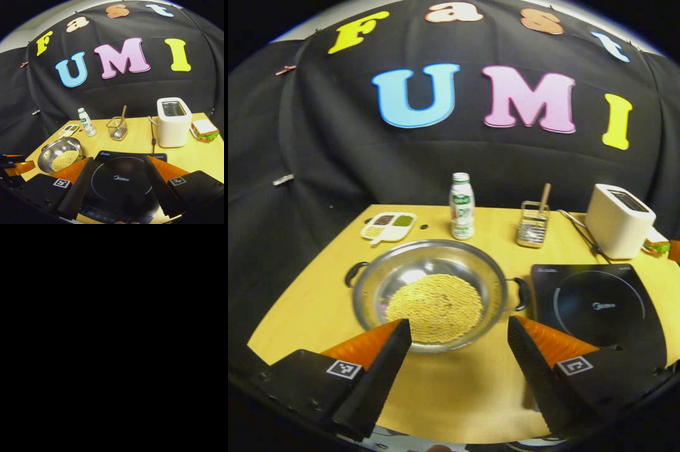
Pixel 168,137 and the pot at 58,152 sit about 58.1 cm from each other.
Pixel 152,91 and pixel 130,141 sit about 47.6 cm from each other.
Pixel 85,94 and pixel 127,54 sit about 52.7 cm from each other.
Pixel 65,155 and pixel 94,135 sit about 23.4 cm from each other.
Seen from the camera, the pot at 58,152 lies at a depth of 48.8 cm.
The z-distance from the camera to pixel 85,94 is 87.2 cm.
